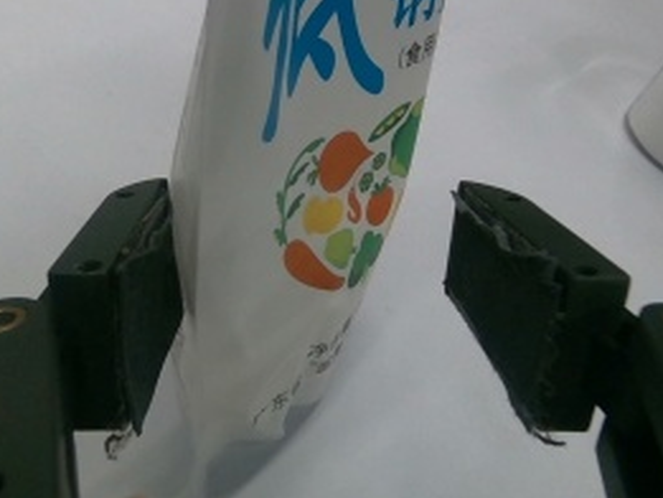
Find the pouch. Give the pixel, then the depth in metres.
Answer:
(316, 148), 0.107 metres

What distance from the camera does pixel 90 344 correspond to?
0.238 feet

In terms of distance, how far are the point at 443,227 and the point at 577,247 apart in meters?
0.14

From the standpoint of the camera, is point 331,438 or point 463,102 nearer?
point 331,438

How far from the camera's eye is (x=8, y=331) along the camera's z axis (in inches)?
2.63

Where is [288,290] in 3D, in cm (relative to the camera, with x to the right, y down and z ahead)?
(-0.8, 0.8, 10.2)

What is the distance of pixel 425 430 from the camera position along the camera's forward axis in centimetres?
16.5

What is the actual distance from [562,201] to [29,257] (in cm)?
21.4

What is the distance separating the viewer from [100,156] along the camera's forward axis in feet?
0.66

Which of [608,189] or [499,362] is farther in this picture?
[608,189]

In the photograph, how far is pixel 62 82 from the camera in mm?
220

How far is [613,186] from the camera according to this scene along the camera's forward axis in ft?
0.88

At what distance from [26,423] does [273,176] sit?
0.200ft

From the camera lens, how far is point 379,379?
172 millimetres

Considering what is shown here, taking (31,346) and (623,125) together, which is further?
(623,125)

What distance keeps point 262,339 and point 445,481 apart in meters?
0.08

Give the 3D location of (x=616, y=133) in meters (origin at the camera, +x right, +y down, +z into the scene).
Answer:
(0.146, -0.060, 0.298)

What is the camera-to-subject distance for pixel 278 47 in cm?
7.9
